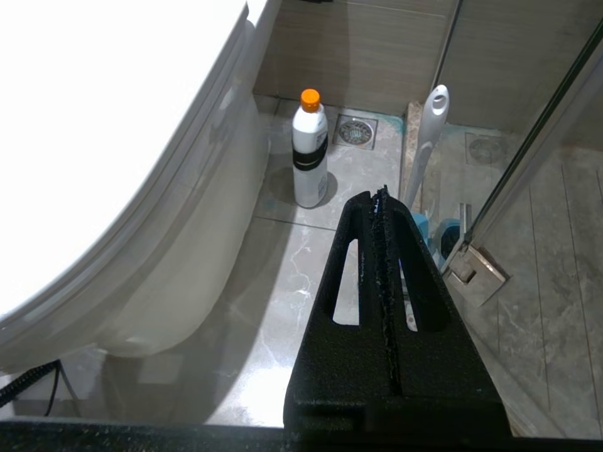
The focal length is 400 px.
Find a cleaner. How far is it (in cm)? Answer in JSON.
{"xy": [309, 150], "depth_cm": 70.3}
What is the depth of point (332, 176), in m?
0.891
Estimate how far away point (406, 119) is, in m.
0.939
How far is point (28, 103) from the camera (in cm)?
38.6
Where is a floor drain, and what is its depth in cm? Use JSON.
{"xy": [356, 131], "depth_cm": 96.2}
